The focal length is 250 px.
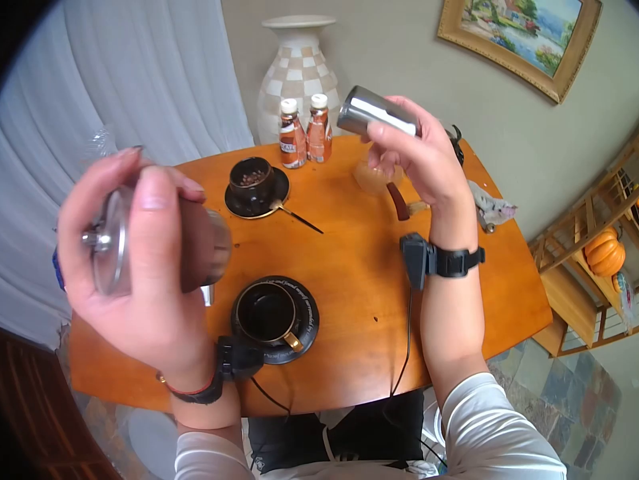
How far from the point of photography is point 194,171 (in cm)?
54.3

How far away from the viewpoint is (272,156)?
582 mm

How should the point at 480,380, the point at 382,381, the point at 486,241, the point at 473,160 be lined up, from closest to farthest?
1. the point at 480,380
2. the point at 382,381
3. the point at 486,241
4. the point at 473,160

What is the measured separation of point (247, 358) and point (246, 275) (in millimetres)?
264

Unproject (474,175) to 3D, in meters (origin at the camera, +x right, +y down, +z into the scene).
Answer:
(0.410, -0.178, 0.545)

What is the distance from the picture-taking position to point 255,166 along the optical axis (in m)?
0.525

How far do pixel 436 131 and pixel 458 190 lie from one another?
2.64 inches

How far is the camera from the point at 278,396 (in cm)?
32.0

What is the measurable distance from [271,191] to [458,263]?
0.375m

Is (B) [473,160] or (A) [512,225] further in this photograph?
(B) [473,160]

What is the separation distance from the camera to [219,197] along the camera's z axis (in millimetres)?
512

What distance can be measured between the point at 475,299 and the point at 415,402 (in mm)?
344

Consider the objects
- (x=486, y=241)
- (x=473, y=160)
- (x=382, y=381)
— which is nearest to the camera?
(x=382, y=381)

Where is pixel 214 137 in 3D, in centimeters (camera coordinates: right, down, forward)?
(-66.7, -63.8, 134.7)

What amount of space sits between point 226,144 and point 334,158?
3.835 ft

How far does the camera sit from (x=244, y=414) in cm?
31.2

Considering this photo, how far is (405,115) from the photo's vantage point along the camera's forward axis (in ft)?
0.701

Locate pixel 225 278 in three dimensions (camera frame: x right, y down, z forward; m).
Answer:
(-0.178, 0.070, 0.437)

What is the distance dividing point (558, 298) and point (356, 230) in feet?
3.537

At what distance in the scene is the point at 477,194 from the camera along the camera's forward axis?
490 millimetres

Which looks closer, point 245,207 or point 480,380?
point 480,380

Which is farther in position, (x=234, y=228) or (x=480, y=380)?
(x=234, y=228)

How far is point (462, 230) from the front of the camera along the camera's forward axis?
0.797ft
